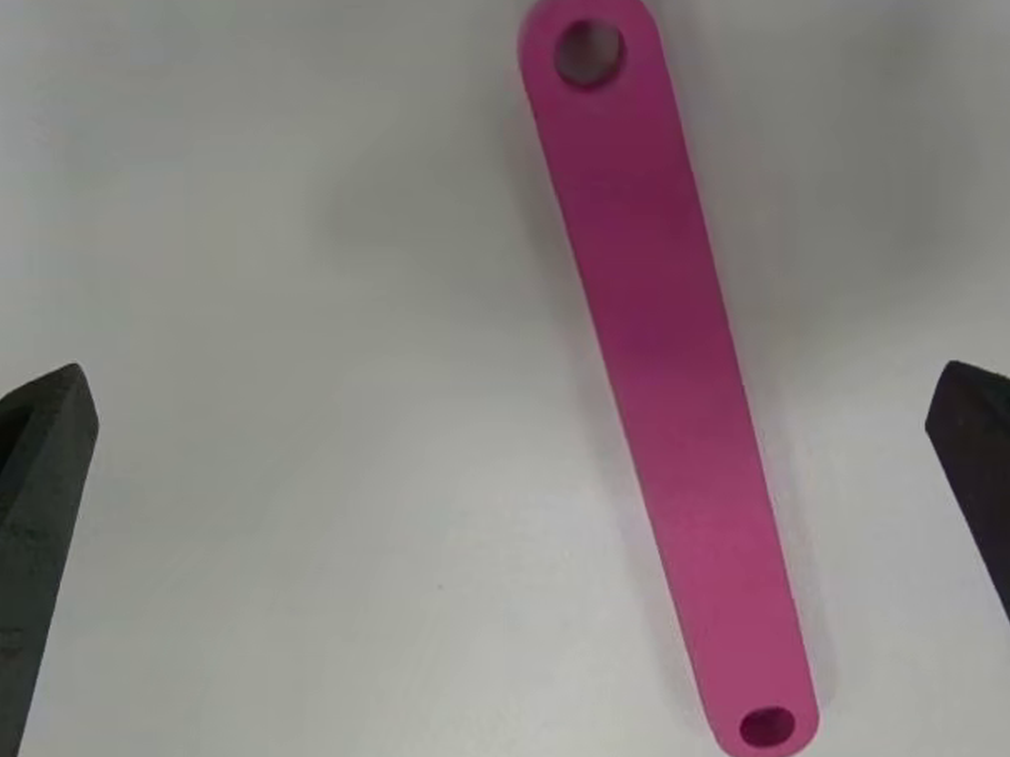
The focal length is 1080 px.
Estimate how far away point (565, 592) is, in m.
0.176
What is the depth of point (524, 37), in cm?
13.4
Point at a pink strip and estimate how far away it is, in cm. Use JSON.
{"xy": [609, 124], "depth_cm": 13.7}
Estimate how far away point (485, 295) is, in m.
0.154
